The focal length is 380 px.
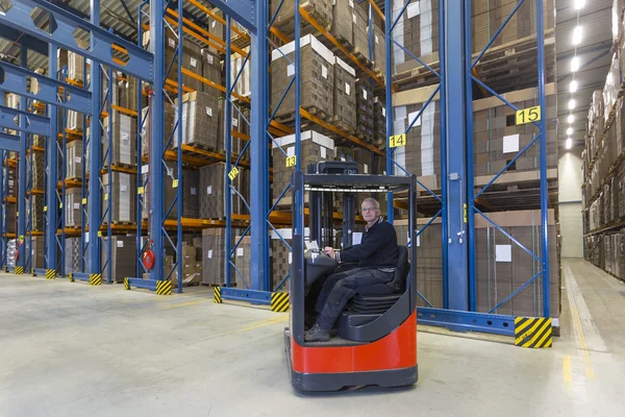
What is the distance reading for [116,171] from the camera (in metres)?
10.9

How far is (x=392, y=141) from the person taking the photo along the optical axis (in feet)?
19.0

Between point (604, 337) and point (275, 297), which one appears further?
point (275, 297)

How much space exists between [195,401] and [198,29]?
30.6 ft

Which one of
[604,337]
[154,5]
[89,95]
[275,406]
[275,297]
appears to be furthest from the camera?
[89,95]

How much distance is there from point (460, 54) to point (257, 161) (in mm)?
3814

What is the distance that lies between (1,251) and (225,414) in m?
19.5

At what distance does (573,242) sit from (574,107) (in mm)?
9213

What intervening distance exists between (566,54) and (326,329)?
56.2 ft

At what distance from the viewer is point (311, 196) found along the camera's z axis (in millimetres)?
4500

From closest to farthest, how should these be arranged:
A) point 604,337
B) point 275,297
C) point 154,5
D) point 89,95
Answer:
point 604,337 → point 275,297 → point 154,5 → point 89,95

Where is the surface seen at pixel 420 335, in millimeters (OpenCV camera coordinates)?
(1386, 1627, 4887)

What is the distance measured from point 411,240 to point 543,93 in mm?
2948

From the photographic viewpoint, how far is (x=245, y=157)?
9.60 meters

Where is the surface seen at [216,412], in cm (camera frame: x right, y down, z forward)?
(-71, 150, 280)

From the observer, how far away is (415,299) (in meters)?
3.21

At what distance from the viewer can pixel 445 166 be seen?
5.36 m

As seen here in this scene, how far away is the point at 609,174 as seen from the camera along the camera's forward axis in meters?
11.1

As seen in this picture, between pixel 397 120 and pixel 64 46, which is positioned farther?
pixel 64 46

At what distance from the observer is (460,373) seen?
11.5 ft

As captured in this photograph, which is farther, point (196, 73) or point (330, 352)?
point (196, 73)

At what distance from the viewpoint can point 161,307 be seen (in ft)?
23.3

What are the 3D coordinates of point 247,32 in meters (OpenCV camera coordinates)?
(-1.48, -3.99, 8.64)
